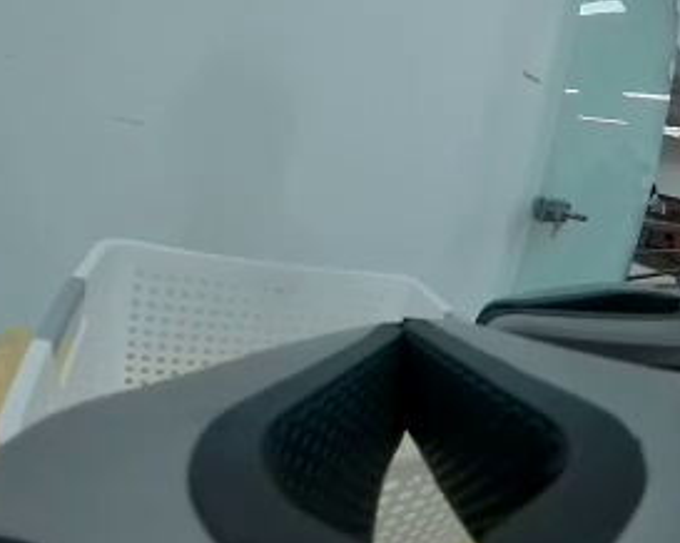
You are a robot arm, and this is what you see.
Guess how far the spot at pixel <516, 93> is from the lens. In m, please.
0.987 m
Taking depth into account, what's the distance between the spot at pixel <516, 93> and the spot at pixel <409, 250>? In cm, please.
59.6 cm
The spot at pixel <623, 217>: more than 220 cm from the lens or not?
nope
